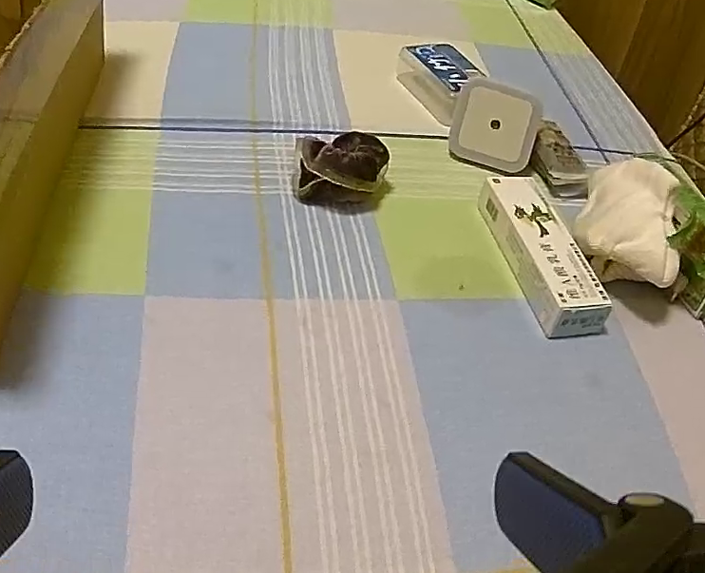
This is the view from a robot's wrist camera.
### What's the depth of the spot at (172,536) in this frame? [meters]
It's 0.294 m away.

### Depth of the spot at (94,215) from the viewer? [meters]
Close to 0.430 m.

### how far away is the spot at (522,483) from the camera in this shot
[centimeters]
Looks like 13.0 cm.

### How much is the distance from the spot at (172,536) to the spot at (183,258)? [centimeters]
Best guess: 17.9 cm.

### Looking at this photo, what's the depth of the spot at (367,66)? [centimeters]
That's 61.7 cm.

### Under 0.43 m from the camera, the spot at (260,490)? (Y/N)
Y

